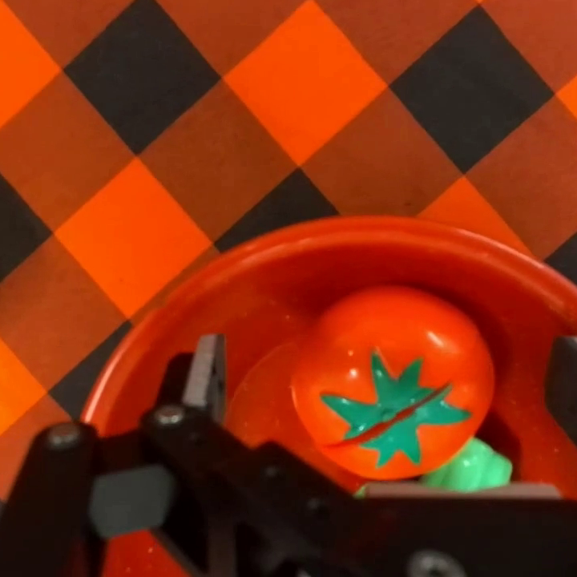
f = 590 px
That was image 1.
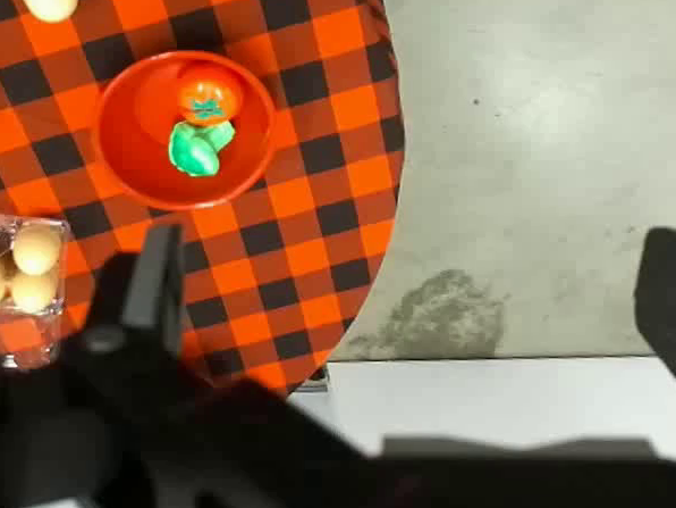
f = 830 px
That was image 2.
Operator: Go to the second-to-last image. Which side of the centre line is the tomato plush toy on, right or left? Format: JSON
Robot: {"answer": "right"}
